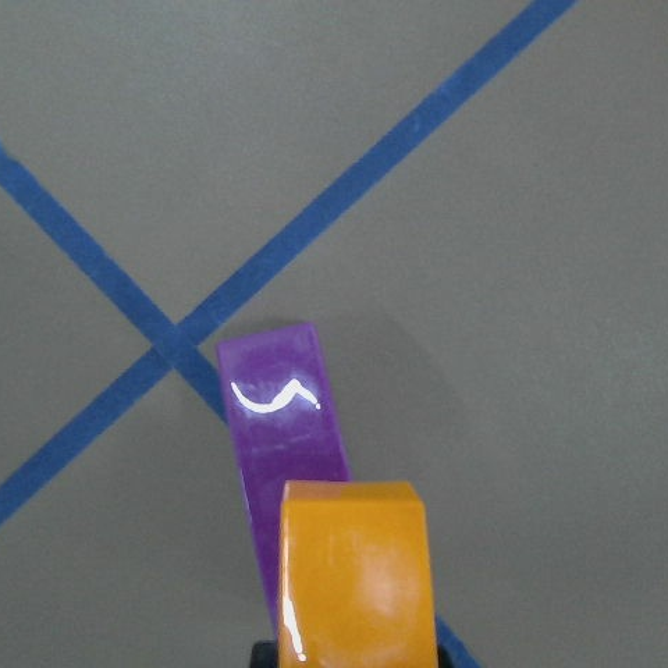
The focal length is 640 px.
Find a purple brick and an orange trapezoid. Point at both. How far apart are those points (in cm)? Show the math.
Purple brick: pixel (284, 418), depth ~ 18.4 cm
Orange trapezoid: pixel (351, 572), depth ~ 13.5 cm
Gap across the image ~ 3.0 cm
Depth gap = 18.4 - 13.5 = 4.9 cm
Total distance = sqrt(gap across the image**2 + depth gap**2) = sqrt(3.0**2 + 4.9**2) = 5.7 cm
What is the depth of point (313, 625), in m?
0.131
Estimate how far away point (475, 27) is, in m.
0.214
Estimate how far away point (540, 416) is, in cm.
21.7
